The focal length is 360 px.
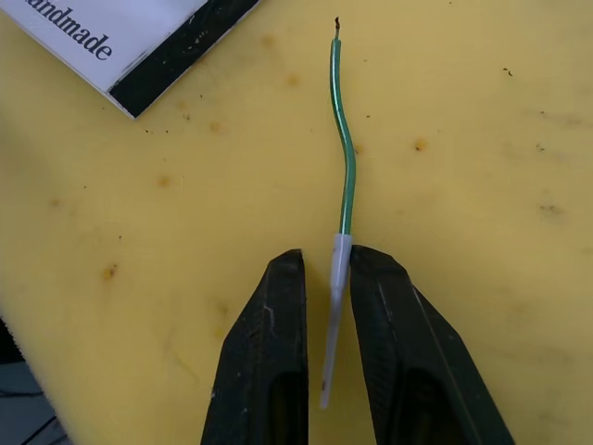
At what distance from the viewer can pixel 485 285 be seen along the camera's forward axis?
4.06 inches

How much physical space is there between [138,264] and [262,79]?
75 millimetres

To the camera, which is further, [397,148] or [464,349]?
[397,148]

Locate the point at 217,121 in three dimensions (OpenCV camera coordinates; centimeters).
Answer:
(-2.7, -3.4, 12.3)

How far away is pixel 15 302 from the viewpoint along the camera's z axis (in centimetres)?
10.7

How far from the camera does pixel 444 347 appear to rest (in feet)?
0.213

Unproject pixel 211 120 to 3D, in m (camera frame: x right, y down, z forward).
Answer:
(-0.029, -0.035, 0.124)

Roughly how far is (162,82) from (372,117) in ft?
0.241

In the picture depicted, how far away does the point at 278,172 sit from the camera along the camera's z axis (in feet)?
0.379

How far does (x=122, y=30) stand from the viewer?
0.406 feet

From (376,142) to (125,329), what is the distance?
0.095m

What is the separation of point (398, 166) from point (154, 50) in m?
0.089

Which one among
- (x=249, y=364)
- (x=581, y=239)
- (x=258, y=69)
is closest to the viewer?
(x=249, y=364)

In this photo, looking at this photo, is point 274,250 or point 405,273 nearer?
point 405,273

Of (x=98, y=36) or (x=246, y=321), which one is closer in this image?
(x=246, y=321)

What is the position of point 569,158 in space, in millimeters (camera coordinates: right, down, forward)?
(87, -20, 114)

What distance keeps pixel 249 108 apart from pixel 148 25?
46 millimetres

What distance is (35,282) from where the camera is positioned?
0.110 meters

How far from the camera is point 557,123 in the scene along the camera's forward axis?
0.117m

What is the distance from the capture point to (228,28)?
0.132 metres

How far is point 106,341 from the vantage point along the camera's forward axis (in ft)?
0.344

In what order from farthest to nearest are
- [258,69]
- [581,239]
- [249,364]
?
[258,69] > [581,239] > [249,364]

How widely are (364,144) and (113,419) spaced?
0.356 feet
